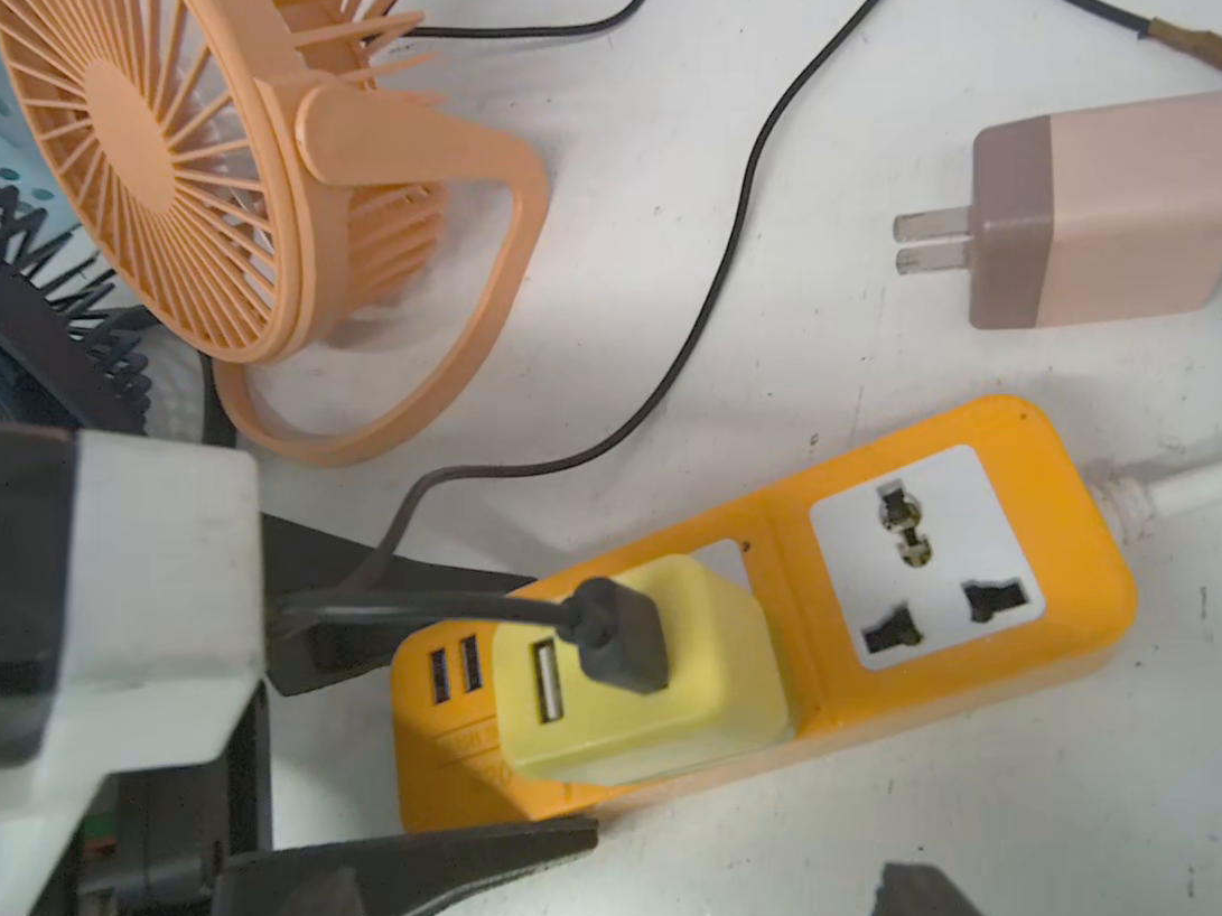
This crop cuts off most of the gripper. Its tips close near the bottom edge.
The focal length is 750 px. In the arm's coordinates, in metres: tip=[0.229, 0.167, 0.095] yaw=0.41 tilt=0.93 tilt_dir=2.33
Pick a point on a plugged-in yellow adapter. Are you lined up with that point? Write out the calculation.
Plugged-in yellow adapter: pixel (663, 708)
Going straight down, the gripper lands at: (742, 852)
Gap right in the image ≈ 0.005 m (measured in the arm's xy plane; from this camera angle, the point appears left of the landing spot)
Gap up in the image ≈ 0.023 m
Image right, in the arm's axes = (cos(yaw), sin(yaw)) = (cos(0.41), sin(0.41)) = (0.917, 0.399)
Image up, in the arm's axes = (-sin(yaw), cos(yaw)) = (-0.399, 0.917)
Move = gap right * image right + gap up * image up = 0.005 * (0.917, 0.399) + 0.023 * (-0.399, 0.917) = (-0.005, 0.023) m
Target = tip + move = (0.229, 0.167) + (-0.005, 0.023) = (0.224, 0.190) m
Distance to move = sqrt((-0.005)^2 + 0.023^2) = 0.024 m
Lined up (within 0.02 m)? 0.024 >= 0.02, so no
